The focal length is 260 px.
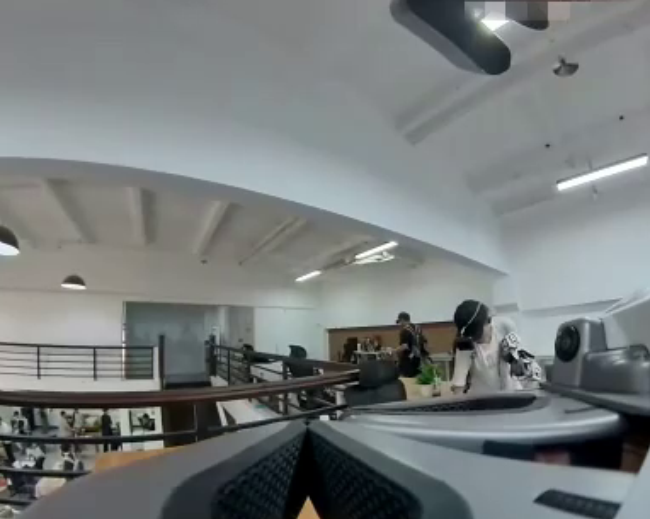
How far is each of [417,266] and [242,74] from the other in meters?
4.502

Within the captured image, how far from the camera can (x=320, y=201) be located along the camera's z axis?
1.781 metres

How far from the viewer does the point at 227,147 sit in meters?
1.480

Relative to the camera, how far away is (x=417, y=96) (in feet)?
7.926

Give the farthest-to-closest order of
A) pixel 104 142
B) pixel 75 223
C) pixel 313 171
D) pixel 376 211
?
pixel 75 223 > pixel 376 211 > pixel 313 171 > pixel 104 142

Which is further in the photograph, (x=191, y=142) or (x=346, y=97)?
(x=346, y=97)

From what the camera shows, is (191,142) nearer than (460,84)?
Yes

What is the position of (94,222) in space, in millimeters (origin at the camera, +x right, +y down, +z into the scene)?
(-4445, -883, 3964)

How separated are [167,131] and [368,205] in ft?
4.920

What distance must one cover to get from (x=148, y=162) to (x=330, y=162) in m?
1.271

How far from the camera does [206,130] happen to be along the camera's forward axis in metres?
1.427

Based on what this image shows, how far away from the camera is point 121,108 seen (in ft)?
3.761

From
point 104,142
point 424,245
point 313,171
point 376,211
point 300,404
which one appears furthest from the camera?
point 300,404

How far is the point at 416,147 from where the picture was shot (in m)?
2.840

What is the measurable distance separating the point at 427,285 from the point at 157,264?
19.193 ft

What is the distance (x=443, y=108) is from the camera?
2.373 metres

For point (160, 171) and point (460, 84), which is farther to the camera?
point (460, 84)

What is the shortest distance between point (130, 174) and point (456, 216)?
3.213 metres

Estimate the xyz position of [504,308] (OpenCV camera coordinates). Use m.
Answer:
(3.038, 0.749, 3.814)

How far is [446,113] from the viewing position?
2.415m

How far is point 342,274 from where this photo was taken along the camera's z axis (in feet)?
20.528

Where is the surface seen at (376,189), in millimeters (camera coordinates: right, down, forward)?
(447, -607, 2202)

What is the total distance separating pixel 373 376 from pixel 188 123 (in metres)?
1.948
